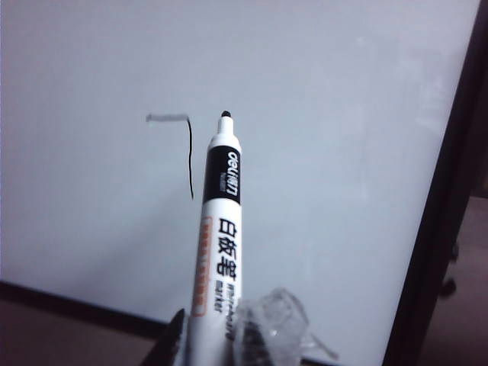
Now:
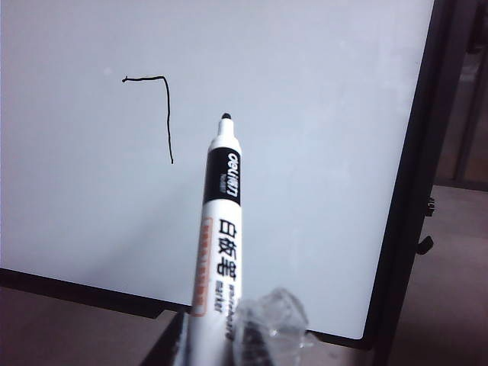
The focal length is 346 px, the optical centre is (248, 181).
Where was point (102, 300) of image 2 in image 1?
[103, 318]
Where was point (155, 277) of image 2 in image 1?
[156, 299]
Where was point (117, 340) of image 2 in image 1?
[115, 363]
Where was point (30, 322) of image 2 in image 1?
[31, 337]
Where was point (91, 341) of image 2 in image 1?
[89, 363]
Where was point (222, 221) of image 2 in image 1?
moved
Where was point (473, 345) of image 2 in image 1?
out of view
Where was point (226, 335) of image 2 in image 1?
on the gripper
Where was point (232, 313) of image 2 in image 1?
on the gripper
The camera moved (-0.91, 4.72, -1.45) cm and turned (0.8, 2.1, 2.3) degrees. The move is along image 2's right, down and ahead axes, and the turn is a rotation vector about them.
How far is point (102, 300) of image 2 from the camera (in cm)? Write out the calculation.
Same point in image 1: (103, 318)
Lens distortion: small
Without the rotation = (103, 318) rotated by (-0.8, -2.1, -2.3) degrees = (93, 332)
Disparity in y = 332 - 300 = 32 px
Pixels from centre = 332 - 181 = 151 px
Depth = (focal length * move down - pixels from centre * move ahead) / disparity = (346 * 4.72 - 151 * (-1.45)) / 32 = (1633.12 - (-218.95)) / 32 = 1852.07 / 32 = 57.9 cm
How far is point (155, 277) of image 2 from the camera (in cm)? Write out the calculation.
Same point in image 1: (156, 299)
Lens distortion: small
Without the rotation = (156, 299) rotated by (-0.8, -2.1, -2.3) degrees = (147, 310)
Disparity in y = 310 - 277 = 33 px
Pixels from centre = 310 - 181 = 129 px
Depth = (focal length * move down - pixels from centre * move ahead) / disparity = (346 * 4.72 - 129 * (-1.45)) / 33 = (1633.12 - (-187.05)) / 33 = 1820.17 / 33 = 55.2 cm
